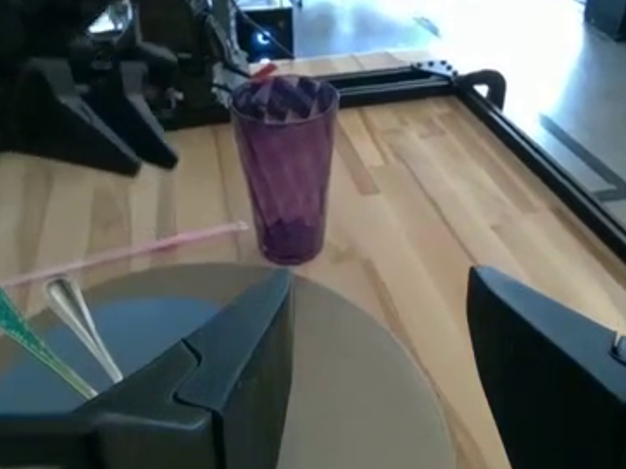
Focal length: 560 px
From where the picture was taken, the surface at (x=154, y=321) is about 40.6 centimeters away.
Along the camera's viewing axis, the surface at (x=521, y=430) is 8.4 centimeters out.
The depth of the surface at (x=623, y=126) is 238.2 centimeters.
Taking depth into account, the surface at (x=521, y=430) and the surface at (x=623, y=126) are 270.7 centimeters apart.
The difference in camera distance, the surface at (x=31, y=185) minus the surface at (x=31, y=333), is 26.4 centimeters.
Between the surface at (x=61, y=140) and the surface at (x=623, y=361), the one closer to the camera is the surface at (x=623, y=361).
